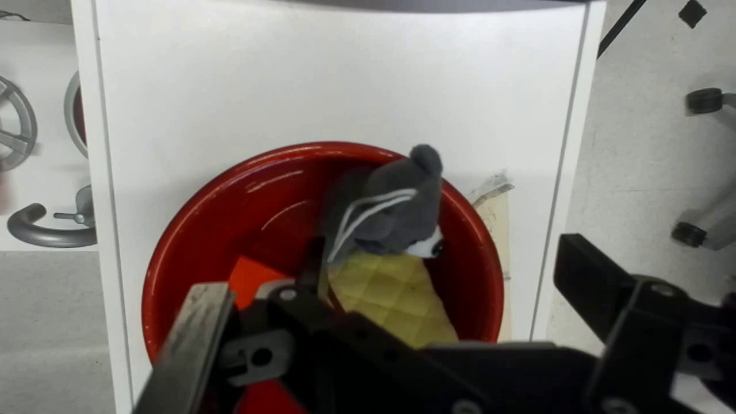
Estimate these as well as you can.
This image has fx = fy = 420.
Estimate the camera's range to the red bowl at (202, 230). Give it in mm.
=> 191
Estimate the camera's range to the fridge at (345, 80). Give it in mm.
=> 215
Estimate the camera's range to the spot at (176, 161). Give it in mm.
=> 217
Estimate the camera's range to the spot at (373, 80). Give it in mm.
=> 216
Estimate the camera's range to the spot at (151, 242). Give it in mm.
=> 227
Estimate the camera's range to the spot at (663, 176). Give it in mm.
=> 1248
